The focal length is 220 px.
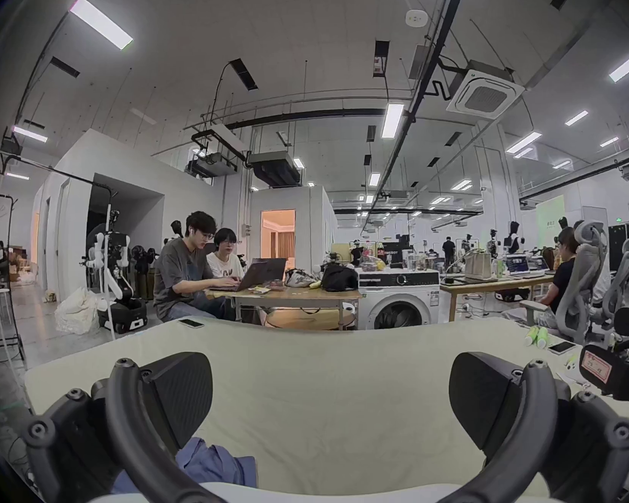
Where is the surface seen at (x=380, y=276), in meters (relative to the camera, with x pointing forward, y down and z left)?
(1.387, 0.168, -0.439)

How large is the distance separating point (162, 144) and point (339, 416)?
329.44 inches

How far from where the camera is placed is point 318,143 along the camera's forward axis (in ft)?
23.224

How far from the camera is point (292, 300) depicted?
126.1 cm

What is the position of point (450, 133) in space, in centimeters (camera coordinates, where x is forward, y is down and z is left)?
(572.1, -406.1, -461.5)

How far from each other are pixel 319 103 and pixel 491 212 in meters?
5.826

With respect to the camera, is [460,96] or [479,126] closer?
[460,96]

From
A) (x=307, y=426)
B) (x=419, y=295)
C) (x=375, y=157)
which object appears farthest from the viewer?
(x=375, y=157)

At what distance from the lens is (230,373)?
0.601m

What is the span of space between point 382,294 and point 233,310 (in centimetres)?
107.8

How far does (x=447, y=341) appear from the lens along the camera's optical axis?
0.790 m

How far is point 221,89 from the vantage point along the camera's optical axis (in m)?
4.259

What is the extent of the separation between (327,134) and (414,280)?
6.816 meters

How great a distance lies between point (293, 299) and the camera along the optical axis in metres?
1.260

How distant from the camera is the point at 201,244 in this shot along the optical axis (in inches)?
57.75

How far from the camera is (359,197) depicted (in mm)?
8314

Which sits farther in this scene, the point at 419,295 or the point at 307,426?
the point at 419,295

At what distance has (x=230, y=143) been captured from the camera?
406.7cm

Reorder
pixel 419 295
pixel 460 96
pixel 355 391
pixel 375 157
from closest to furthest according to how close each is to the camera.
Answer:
pixel 355 391 → pixel 419 295 → pixel 460 96 → pixel 375 157

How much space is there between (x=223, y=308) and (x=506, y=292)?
4.482m

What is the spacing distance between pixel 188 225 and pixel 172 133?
258.47 inches

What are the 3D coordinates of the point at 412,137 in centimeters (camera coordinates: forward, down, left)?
(634.7, -400.2, -337.5)

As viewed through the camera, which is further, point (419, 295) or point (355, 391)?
point (419, 295)
